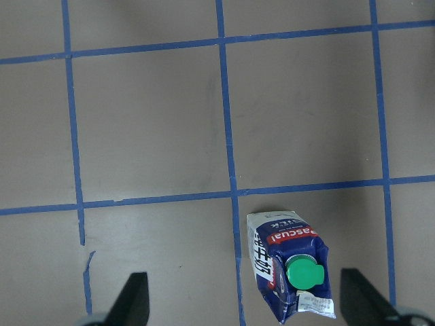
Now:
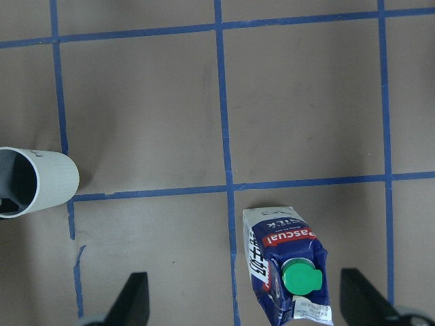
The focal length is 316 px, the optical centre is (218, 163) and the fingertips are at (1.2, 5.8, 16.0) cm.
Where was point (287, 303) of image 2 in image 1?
[292, 297]
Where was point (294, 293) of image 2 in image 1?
[297, 288]
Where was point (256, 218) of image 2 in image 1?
[260, 220]
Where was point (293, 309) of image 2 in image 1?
[297, 303]
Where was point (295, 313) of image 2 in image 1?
[299, 306]
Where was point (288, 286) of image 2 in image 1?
[292, 281]
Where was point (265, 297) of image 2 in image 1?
[270, 294]
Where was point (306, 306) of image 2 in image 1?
[310, 300]
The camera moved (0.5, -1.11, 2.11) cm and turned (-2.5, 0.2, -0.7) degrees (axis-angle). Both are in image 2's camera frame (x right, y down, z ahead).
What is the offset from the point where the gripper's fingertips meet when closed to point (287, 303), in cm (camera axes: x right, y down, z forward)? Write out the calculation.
Match in image 1: (292, 297)
Lens distortion: small
Without the rotation = (292, 297) rotated by (2.5, -0.2, 0.7) degrees = (288, 282)
Disparity in y = 282 - 303 = -21 px
Pixels from centre = 282 - 163 = 119 px
Depth = (focal length × move down - pixels from centre × move ahead) / disparity = (316 × (-1.11) - 119 × 2.11) / (-21) = (-350.76 - 251.09) / (-21) = -601.85 / (-21) = 28.7 cm
Right of the camera = (x - centre x) × depth / focal length = (287 - 218) × 28.7 / 316 = 6.3 cm
Down from the camera = (y - centre y) × depth / focal length = (303 - 163) × 28.7 / 316 = 12.7 cm
From the fingertips = (right, down, depth) - fingertips = (6.3, 12.7, 28.7) - (1.2, 5.8, 16.0) = (5.1, 6.9, 12.7) cm
Between the fingers? no
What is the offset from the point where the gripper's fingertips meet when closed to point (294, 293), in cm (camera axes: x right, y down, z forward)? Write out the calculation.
Match in image 1: (297, 288)
Lens distortion: small
Without the rotation = (297, 288) rotated by (2.5, -0.2, 0.7) degrees = (293, 273)
Disparity in y = 273 - 293 = -20 px
Pixels from centre = 273 - 163 = 110 px
Depth = (focal length × move down - pixels from centre × move ahead) / disparity = (316 × (-1.11) - 110 × 2.11) / (-20) = (-350.76 - 232.1) / (-20) = -582.86 / (-20) = 29.1 cm
Right of the camera = (x - centre x) × depth / focal length = (294 - 218) × 29.1 / 316 = 7.0 cm
Down from the camera = (y - centre y) × depth / focal length = (293 - 163) × 29.1 / 316 = 12.0 cm
From the fingertips = (right, down, depth) - fingertips = (7.0, 12.0, 29.1) - (1.2, 5.8, 16.0) = (5.8, 6.2, 13.1) cm
Between the fingers? no
